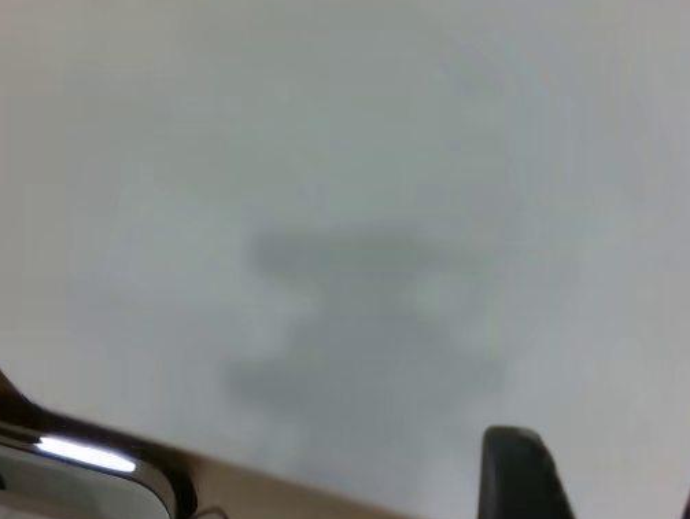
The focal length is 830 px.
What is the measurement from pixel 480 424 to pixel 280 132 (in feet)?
0.70

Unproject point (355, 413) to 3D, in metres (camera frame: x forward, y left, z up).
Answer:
(0.500, -0.007, -0.092)

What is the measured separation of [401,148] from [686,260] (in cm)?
19.2

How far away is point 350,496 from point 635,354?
0.644ft

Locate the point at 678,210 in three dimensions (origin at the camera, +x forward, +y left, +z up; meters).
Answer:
(0.528, -0.206, 0.030)

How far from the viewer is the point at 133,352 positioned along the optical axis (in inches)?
18.87

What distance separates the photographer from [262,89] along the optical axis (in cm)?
48.8

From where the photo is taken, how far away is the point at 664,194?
0.53 metres

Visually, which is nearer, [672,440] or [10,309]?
[10,309]

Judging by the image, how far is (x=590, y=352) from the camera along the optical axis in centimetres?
52.1

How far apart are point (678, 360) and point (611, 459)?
75 mm

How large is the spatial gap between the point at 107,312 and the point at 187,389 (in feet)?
0.21

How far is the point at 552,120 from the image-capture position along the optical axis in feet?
1.69

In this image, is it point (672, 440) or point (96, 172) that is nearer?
point (96, 172)

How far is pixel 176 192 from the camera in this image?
0.48 metres

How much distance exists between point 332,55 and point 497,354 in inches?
8.10

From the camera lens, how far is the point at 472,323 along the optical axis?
510mm

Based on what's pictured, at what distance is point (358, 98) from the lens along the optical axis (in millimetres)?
497

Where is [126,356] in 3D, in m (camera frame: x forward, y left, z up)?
(0.479, 0.126, -0.056)

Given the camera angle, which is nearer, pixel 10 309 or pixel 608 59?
pixel 10 309

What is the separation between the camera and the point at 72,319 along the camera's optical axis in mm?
474
